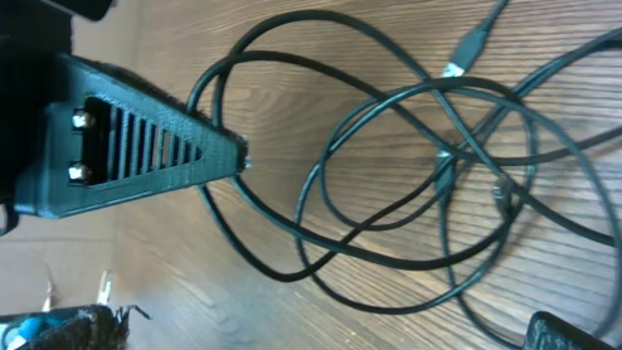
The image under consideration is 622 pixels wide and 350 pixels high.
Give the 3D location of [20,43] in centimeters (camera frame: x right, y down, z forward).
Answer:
(-10.4, -4.7, 15.1)

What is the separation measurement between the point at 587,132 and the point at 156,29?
76.7cm

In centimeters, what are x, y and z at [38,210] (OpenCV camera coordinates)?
(-11.0, 1.5, 16.9)

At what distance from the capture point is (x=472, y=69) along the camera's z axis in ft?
0.94

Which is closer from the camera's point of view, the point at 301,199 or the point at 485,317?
the point at 485,317

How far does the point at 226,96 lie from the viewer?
1.838ft

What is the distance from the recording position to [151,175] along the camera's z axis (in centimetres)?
17.4

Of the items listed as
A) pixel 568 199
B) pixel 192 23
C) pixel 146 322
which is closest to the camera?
pixel 568 199

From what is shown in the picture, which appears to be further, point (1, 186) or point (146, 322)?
point (146, 322)

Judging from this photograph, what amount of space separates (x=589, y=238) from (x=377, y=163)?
0.17m

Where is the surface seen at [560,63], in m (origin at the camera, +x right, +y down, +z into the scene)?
(0.152, -0.068, 0.241)

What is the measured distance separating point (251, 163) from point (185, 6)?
0.36 meters

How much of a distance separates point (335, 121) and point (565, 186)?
0.21 m

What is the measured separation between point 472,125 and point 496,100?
27 millimetres

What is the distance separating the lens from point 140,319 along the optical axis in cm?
74.6

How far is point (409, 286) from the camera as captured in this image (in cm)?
31.3

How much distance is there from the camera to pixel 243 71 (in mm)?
529

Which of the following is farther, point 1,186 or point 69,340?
point 1,186

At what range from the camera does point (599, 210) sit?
221 mm

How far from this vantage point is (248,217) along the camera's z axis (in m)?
0.49

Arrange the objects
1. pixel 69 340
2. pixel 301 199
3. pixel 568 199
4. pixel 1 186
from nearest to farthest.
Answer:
pixel 69 340, pixel 1 186, pixel 568 199, pixel 301 199

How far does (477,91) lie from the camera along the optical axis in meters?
0.27

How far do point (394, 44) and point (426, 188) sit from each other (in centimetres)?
12.4
